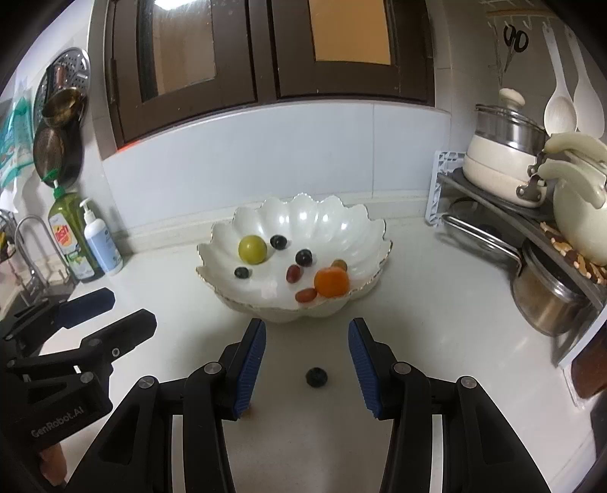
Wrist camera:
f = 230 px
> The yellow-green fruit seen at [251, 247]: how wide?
Around 4.7 cm
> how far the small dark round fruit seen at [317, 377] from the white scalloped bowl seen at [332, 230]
Around 26.7 cm
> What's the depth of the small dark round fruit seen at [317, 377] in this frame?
Around 22.0 cm
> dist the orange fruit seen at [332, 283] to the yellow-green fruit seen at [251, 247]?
Around 14.8 cm
